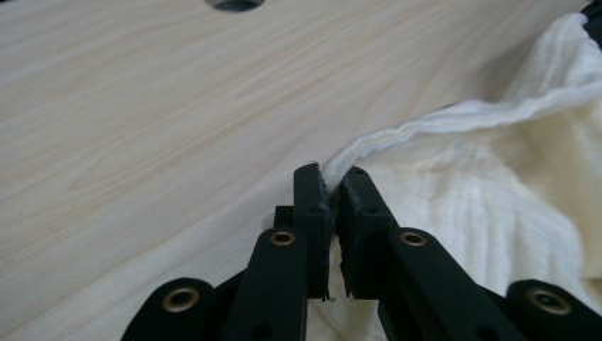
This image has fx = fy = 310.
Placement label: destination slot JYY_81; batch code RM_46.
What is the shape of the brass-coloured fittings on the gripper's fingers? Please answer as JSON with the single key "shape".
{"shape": "round"}
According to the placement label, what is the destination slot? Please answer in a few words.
Slot JYY_81.
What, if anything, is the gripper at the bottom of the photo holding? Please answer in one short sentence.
The gripper is holding the edge of a piece of cream-coloured cloth.
How much distance separates the camera from point (x=67, y=216)?
14.3 cm
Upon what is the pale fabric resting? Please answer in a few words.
On a light wood-grain surface.
Work out how far the spot at (x=428, y=128) is from the camera's viewpoint.
15.4 cm
distance from camera to point (x=520, y=202)?
14.3 cm
